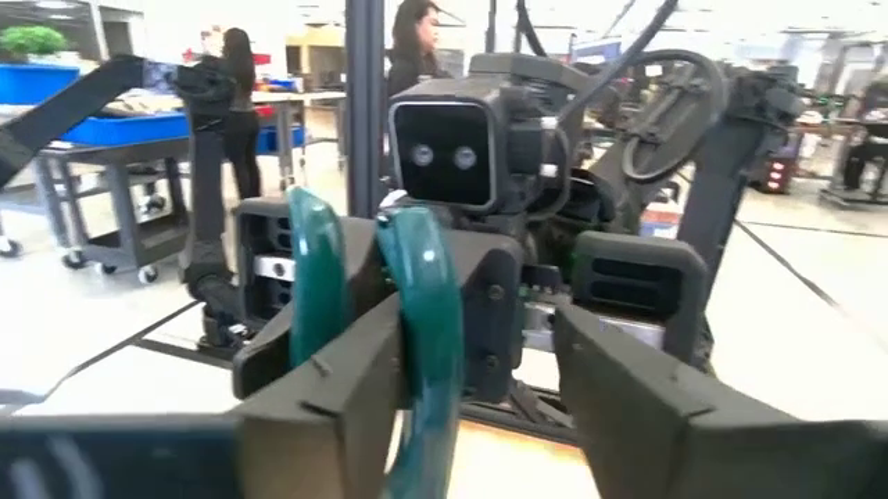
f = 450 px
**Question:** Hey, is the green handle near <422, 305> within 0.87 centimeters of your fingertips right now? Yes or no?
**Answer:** No

